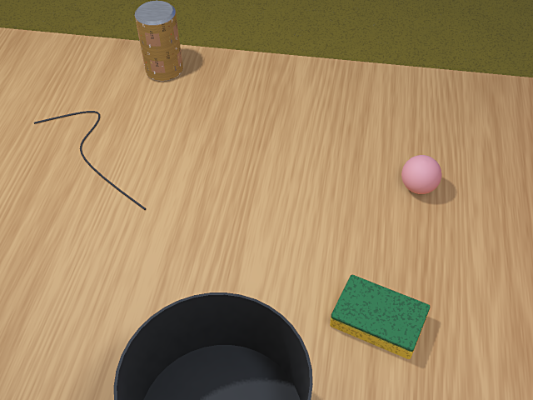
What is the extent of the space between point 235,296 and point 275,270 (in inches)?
6.53

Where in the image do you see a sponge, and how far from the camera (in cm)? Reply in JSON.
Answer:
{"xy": [380, 316], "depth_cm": 80.2}

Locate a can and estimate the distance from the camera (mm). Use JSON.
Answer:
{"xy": [159, 40], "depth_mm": 1064}

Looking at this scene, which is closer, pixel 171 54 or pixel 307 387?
pixel 307 387

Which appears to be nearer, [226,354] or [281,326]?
[281,326]

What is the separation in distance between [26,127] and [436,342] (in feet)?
2.349

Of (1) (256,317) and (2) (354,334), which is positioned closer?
(1) (256,317)

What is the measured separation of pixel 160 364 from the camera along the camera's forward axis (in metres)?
0.771

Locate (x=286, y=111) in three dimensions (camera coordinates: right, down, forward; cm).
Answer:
(3.2, -14.6, 108.2)

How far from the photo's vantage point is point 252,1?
239.7cm

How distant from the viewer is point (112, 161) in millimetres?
1013

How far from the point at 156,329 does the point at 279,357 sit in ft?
0.491

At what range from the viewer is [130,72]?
115.0cm

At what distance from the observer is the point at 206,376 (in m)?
0.779

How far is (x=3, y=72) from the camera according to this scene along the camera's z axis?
3.786 ft

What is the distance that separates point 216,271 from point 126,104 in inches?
14.74

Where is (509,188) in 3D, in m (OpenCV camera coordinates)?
(0.359, -0.017, 0.968)

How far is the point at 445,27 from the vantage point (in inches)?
89.85

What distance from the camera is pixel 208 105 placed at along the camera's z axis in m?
1.093
